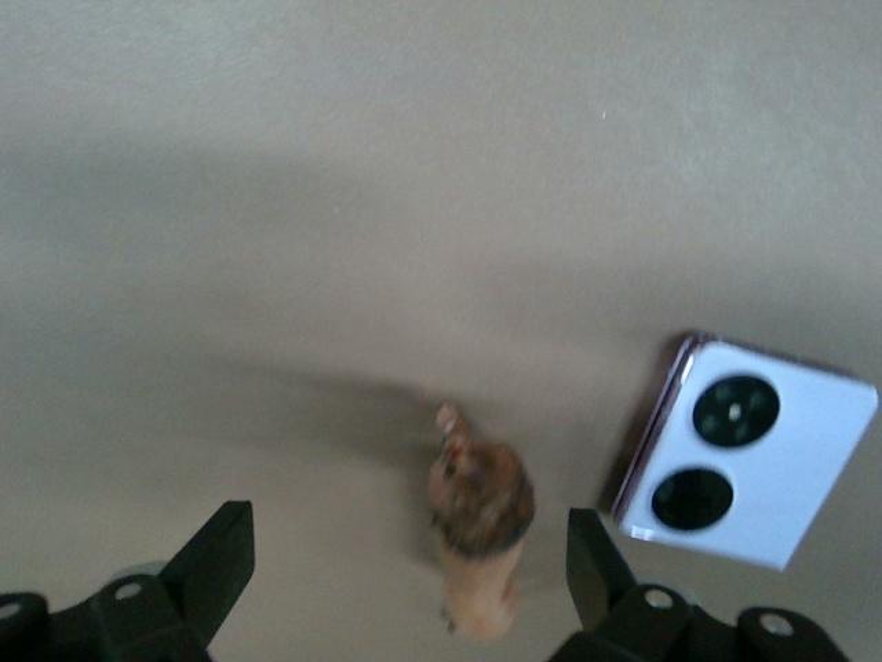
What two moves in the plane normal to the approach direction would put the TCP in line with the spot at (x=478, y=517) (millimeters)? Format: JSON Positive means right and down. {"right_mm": 21, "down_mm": -4}
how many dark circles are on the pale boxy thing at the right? There are two dark circles on it.
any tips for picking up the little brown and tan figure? Close the fingers gently around its body and avoid squeezing the thin part sticking out at the top.
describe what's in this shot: A small brown and tan figurine stands between two black gripper fingers on a plain greyish-beige surface, with a pale rectangular device with black round lenses to its right.
